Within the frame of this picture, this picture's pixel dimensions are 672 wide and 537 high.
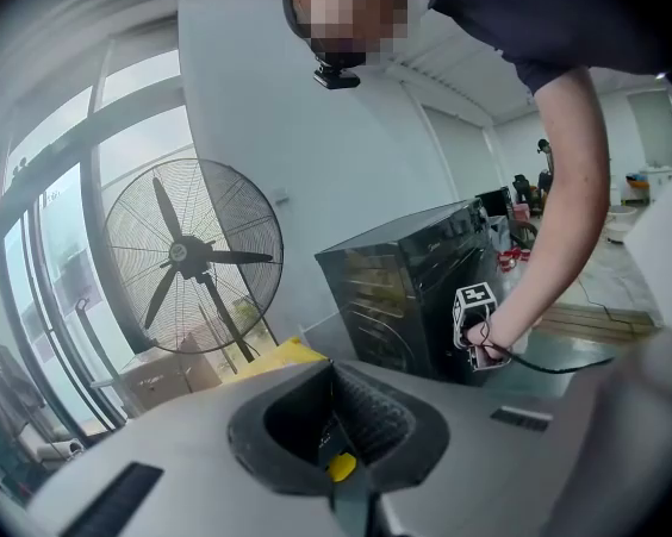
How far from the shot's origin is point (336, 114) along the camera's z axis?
3.854 feet

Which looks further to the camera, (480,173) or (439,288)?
(480,173)

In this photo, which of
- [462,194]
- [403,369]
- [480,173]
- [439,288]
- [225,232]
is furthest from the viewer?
[480,173]

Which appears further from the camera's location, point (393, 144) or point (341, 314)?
point (393, 144)

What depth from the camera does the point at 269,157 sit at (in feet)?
3.286

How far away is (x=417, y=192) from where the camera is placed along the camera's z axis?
1558mm

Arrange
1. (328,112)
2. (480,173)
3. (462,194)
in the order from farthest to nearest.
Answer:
(480,173) > (462,194) > (328,112)

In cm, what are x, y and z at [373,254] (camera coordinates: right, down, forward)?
(10.1, -3.9, 47.8)

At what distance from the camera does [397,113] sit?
1455mm

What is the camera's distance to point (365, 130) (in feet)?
4.238

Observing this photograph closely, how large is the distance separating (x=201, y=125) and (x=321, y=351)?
157.8 cm

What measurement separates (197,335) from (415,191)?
195.0cm

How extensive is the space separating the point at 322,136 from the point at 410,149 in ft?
3.117

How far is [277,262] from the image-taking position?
0.751 metres

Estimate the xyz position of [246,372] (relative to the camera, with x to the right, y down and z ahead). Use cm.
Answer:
(-33.4, 39.1, 57.0)

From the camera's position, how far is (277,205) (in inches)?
41.33

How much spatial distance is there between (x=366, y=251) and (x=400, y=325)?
24.2 centimetres

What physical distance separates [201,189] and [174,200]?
0.128m

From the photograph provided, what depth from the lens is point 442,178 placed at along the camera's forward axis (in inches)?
69.75

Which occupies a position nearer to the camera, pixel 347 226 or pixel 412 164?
pixel 347 226

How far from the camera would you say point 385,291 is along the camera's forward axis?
50.1 cm

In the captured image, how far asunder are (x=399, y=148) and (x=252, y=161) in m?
1.321

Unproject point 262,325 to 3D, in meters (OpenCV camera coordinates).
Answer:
(-0.467, 0.368, 1.063)
